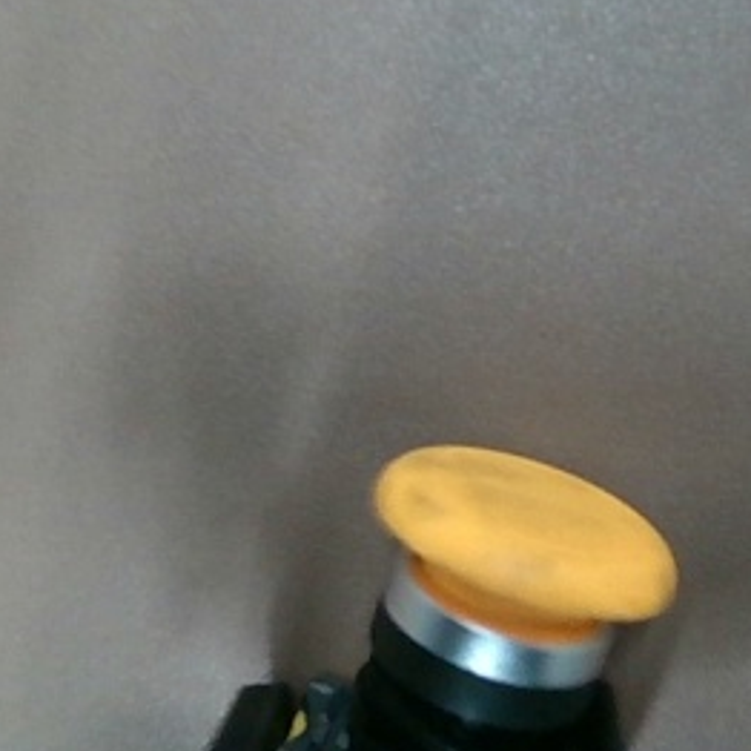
> What's the camera depth reading for the yellow button near (525, 548)? (in mm)
127 mm
> what length is the yellow button near (525, 548)
(in mm)
37 mm
